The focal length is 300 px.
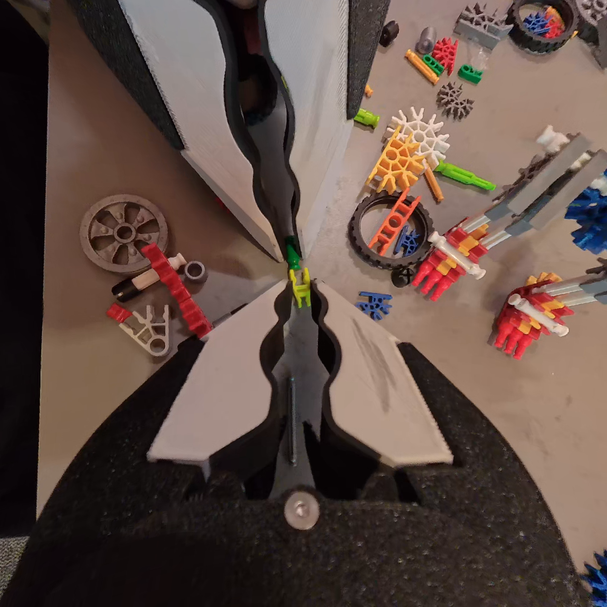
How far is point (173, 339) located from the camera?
0.14 meters

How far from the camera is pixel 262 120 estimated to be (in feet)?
0.56

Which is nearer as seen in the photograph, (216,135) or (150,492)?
(150,492)

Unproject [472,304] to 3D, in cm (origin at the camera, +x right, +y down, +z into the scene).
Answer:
(9.5, 0.2, 17.0)

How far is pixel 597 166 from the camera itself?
105 mm

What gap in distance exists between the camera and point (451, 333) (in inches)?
6.50

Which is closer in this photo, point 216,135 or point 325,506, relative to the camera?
point 325,506

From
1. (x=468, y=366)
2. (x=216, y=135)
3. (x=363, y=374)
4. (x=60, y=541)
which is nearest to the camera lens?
(x=60, y=541)

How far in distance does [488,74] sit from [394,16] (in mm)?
69

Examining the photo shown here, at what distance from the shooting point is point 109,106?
161 mm

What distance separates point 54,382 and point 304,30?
16.5 cm

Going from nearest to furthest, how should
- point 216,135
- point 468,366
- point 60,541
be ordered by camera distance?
point 60,541 → point 216,135 → point 468,366

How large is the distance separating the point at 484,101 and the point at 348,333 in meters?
0.19

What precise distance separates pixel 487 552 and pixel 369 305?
4.70 inches

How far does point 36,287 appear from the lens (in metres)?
0.14

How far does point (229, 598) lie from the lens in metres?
0.04

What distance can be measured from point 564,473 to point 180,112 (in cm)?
24.6

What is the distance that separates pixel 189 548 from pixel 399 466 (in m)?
0.04

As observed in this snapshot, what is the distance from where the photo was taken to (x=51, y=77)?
0.16m

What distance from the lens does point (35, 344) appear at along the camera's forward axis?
0.14m

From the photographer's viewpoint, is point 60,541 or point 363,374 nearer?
point 60,541

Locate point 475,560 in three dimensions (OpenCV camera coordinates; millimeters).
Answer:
(26, 39, 44)

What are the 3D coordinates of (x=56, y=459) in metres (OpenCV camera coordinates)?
(-0.106, 0.068, 0.128)
